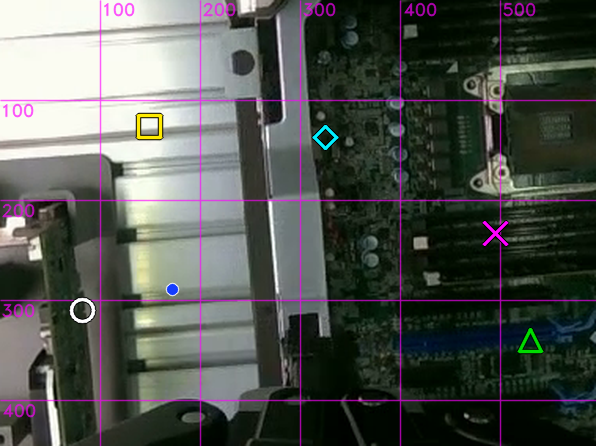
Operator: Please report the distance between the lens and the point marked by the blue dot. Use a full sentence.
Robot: The range from the camera to the point marked by the blue dot is 37.5 centimeters.
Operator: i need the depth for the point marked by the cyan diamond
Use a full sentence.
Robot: The range from the camera to the point marked by the cyan diamond is 34.9 centimeters.
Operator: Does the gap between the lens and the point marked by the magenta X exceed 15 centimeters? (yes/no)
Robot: Yes.
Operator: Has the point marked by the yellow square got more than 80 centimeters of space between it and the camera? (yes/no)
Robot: No.
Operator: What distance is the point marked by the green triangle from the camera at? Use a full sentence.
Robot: The range from the camera to the point marked by the green triangle is 36.4 centimeters.
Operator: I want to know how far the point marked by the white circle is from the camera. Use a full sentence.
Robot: The distance from the camera to the point marked by the white circle comes out to 34.6 centimeters.
